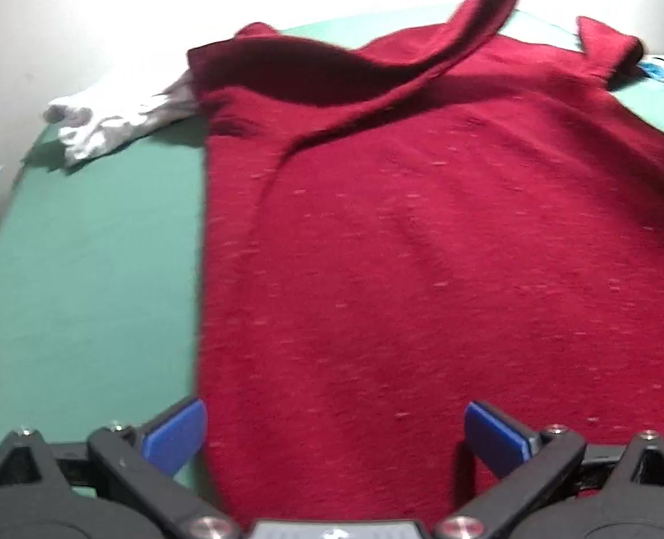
What's the difference between how far the point at (257, 196) is and how far the point at (530, 311) is from the camera in inches? Just the number. -> 3.2
Estimate depth: the point at (422, 486). [inches] Just the number. -> 5.4
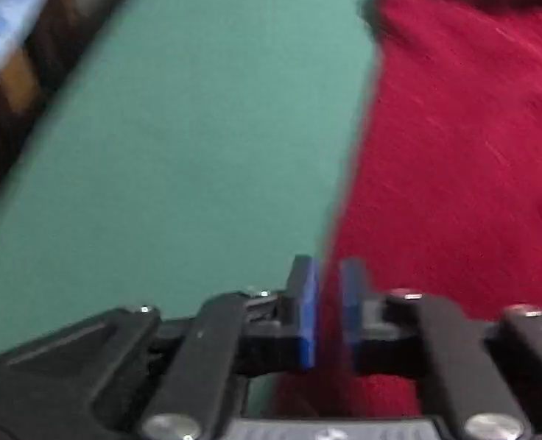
What's the difference between how far the point at (408, 44) is and how far the point at (532, 193) is from the camera in inches? Just the number. -> 3.1
Estimate depth: the point at (297, 158). [inches] Just the number. -> 11.2
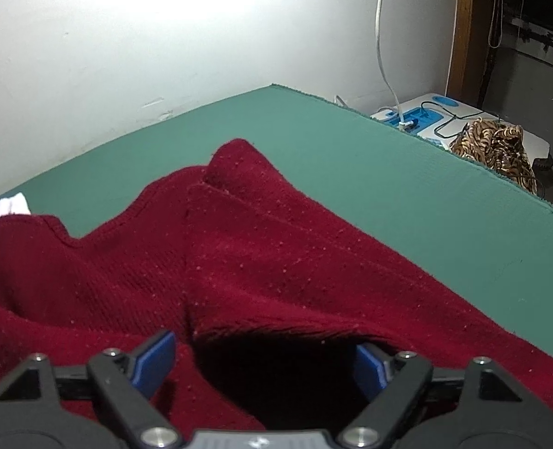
Estimate depth: the point at (469, 29). [inches] Just the number. -> 38.5
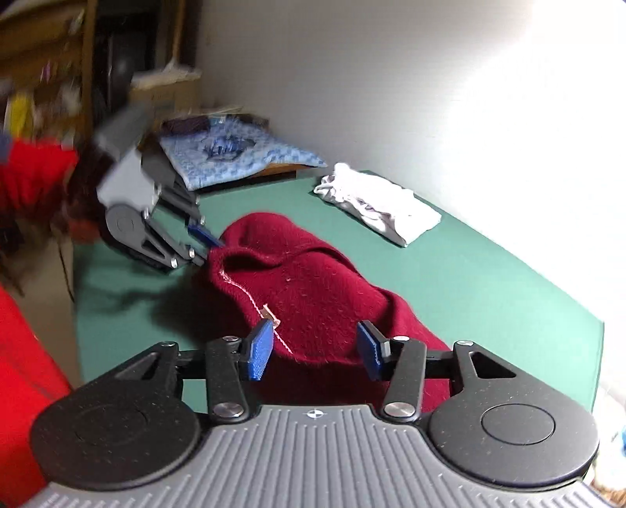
Estimate depth: the point at (175, 101). [inches] Just the number. -> 42.9
